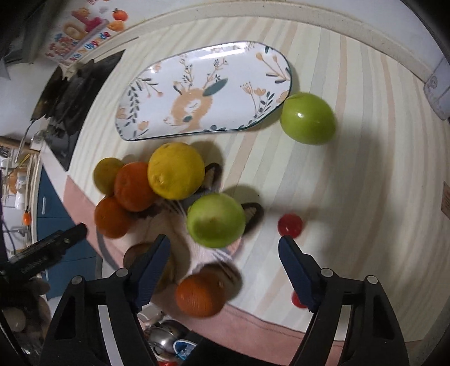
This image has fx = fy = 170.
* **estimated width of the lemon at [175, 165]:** 0.057 m.
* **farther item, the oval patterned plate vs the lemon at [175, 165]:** The oval patterned plate.
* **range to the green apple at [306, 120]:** 0.133 m.
